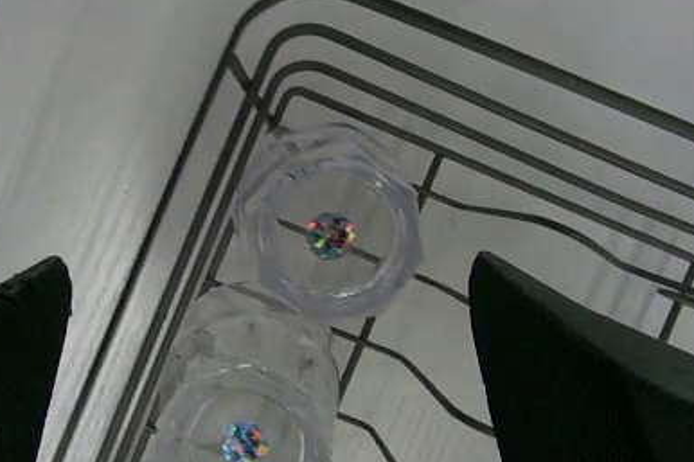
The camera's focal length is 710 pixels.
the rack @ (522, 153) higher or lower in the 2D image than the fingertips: higher
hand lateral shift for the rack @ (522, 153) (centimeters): right 10.1
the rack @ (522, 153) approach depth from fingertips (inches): 4.1
